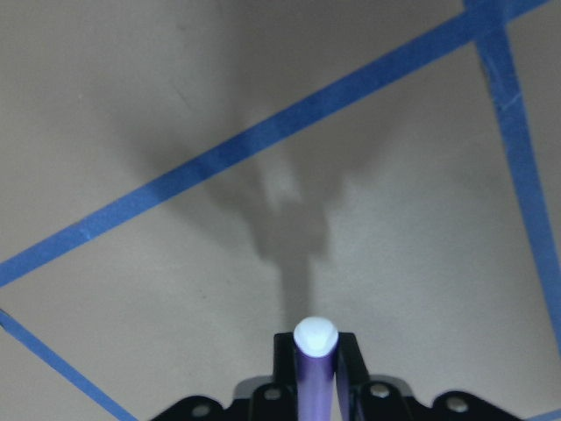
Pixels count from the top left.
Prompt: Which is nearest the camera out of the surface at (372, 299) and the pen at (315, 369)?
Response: the pen at (315, 369)

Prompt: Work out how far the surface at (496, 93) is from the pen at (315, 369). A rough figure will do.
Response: 121 millimetres

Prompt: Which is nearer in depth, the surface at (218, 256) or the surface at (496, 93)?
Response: the surface at (496, 93)

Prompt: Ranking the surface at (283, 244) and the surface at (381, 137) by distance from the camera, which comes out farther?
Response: the surface at (283, 244)

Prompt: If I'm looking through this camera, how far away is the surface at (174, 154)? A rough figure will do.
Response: 164 millimetres

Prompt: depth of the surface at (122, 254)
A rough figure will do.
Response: 191 millimetres

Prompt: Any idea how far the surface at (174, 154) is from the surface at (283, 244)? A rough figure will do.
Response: 63 millimetres

